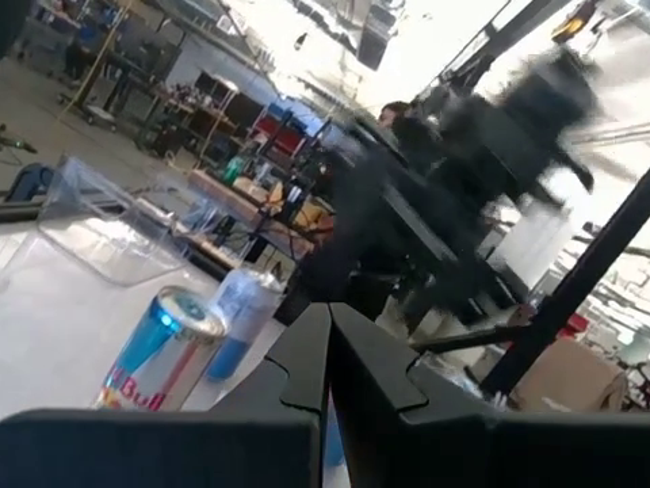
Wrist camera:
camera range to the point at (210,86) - 3.946 m.
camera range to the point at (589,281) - 0.734 m.
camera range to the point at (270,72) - 3.976 m.
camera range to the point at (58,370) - 0.328 m.
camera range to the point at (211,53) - 3.933 m.
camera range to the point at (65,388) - 0.317 m.
